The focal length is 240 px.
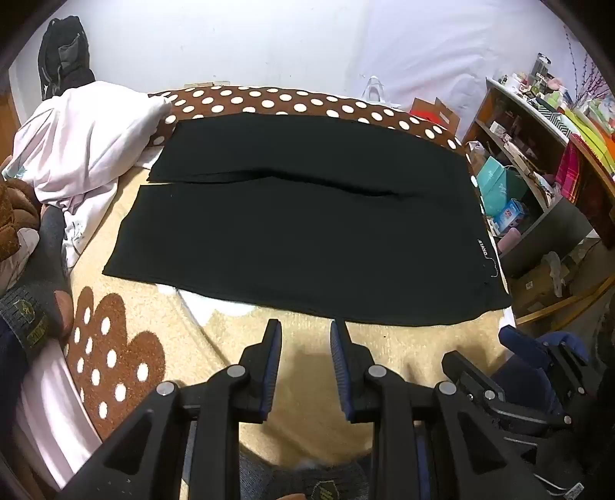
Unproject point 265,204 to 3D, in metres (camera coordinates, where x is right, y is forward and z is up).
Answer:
(-0.051, 0.302, 0.079)

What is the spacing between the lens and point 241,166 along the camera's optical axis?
31.7 centimetres

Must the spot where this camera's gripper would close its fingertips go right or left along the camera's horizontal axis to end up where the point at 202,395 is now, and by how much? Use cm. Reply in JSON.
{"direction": "left", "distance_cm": 3.5}

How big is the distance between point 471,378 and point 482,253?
300 millimetres

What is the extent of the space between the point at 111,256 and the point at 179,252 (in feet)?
0.377

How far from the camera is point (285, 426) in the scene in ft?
0.615

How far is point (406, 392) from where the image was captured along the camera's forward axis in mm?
65

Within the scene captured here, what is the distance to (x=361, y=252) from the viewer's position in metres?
0.283

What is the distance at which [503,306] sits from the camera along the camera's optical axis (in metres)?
0.274

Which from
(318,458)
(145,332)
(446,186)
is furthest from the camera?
(446,186)

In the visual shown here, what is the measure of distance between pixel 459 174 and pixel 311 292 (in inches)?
15.61

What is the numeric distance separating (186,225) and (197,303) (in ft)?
0.354

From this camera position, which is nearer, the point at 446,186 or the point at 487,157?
the point at 446,186

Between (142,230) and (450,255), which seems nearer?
(142,230)

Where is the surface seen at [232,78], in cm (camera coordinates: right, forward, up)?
(-34.7, 85.2, 90.4)

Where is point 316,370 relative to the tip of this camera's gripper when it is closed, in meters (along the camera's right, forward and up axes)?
(0.013, 0.088, -0.070)

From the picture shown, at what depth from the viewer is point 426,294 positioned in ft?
0.869

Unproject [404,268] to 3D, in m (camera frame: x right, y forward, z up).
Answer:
(0.126, 0.278, -0.005)

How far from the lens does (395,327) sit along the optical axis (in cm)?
24.7

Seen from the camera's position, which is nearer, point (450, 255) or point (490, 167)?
point (450, 255)

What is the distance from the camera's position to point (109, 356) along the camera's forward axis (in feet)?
0.614

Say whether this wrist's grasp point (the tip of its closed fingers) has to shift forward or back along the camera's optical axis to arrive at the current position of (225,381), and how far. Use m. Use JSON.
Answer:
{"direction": "back", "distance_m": 0.059}

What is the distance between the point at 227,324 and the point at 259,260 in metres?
0.079

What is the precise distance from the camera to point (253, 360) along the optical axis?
0.285 ft

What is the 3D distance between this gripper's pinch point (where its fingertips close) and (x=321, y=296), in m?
0.122

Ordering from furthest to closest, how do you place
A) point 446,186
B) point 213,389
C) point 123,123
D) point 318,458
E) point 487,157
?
1. point 487,157
2. point 446,186
3. point 123,123
4. point 318,458
5. point 213,389

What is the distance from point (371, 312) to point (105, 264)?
35.2 cm
